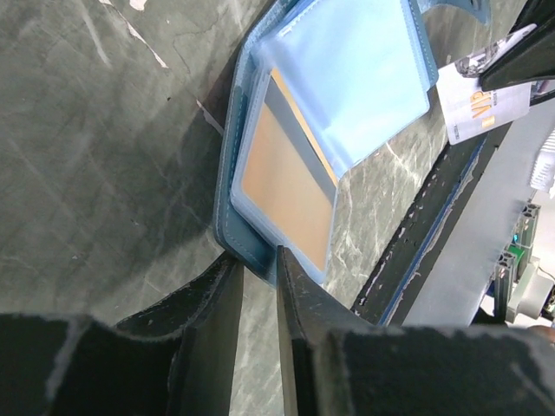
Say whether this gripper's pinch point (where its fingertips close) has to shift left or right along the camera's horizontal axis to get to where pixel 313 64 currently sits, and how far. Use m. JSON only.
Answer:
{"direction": "right", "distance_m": 0.023}

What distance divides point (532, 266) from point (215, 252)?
1029 mm

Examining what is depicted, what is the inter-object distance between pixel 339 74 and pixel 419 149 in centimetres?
14.8

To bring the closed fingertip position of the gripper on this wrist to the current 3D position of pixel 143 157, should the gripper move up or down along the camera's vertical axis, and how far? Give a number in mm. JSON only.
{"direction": "up", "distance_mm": 36}

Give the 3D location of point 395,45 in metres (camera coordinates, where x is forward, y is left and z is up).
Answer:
(0.180, -0.057, 0.078)

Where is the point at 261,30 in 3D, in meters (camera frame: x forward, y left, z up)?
(0.146, 0.006, 0.069)

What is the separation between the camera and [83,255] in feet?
0.413

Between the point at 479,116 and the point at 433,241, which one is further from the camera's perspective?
the point at 433,241

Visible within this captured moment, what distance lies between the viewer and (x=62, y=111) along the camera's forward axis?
0.108 meters

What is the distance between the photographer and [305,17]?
0.484ft

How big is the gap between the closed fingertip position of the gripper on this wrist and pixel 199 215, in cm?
3.1

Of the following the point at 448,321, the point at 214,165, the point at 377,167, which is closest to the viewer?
the point at 214,165

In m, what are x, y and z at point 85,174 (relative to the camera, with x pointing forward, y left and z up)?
(0.118, 0.061, 0.011)

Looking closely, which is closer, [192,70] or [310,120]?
[192,70]

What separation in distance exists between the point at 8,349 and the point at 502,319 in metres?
1.196

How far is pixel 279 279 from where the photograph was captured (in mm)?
113

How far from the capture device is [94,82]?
0.111 metres

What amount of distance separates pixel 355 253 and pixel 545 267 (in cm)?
242.7

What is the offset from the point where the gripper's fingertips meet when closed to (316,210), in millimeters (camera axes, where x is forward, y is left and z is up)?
(25, -25, 17)

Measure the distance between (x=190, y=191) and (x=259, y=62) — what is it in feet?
0.187

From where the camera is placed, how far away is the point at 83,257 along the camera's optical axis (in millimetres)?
126

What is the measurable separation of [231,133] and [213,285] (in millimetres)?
56

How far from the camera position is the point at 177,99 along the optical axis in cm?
13.3

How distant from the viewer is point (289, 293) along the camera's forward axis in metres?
0.094

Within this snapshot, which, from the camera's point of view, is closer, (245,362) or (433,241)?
(245,362)

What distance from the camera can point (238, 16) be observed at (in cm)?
14.0

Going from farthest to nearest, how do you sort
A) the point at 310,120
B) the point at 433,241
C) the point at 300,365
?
1. the point at 433,241
2. the point at 310,120
3. the point at 300,365
